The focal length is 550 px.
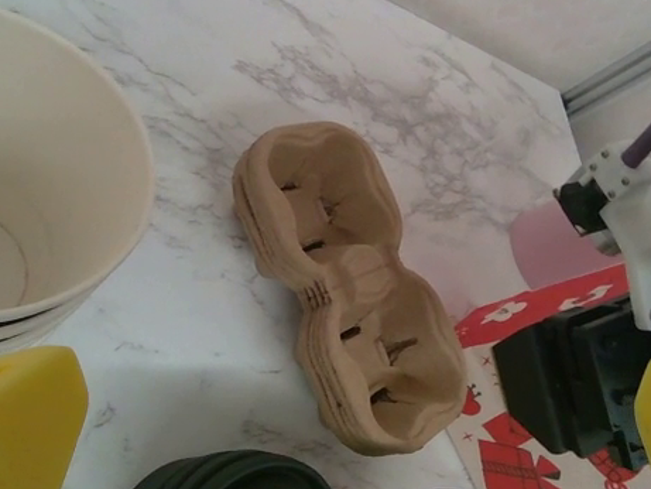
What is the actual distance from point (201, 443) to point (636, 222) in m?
0.257

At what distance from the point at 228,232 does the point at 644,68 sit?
2.301 feet

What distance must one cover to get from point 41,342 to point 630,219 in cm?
28.8

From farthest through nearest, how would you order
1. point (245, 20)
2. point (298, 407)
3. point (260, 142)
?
point (245, 20) → point (298, 407) → point (260, 142)

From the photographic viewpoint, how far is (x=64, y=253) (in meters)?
0.207

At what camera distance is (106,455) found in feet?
0.975

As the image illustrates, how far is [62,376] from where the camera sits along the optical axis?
9.3 centimetres

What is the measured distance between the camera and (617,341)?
0.217m

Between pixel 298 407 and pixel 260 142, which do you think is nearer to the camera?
pixel 260 142

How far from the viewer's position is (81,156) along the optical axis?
18.1 cm

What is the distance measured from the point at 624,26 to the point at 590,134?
0.179 meters

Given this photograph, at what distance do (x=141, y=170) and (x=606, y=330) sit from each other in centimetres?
18.3

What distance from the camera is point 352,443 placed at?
1.070 feet

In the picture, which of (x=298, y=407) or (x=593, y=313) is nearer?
(x=593, y=313)

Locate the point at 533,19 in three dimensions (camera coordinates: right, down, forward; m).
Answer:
(0.272, -0.295, 0.691)

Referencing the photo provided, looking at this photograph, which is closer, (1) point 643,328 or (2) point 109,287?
(1) point 643,328

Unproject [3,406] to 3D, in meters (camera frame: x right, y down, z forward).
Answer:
(-0.044, 0.022, 0.079)

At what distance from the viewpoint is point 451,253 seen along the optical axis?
522 mm

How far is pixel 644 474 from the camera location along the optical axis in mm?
336

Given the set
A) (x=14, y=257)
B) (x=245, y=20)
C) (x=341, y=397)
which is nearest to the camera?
(x=14, y=257)

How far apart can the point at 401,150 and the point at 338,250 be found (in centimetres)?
20.7

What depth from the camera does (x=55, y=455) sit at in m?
0.093

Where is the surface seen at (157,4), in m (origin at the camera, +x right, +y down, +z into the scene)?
(-0.127, -0.181, 0.412)
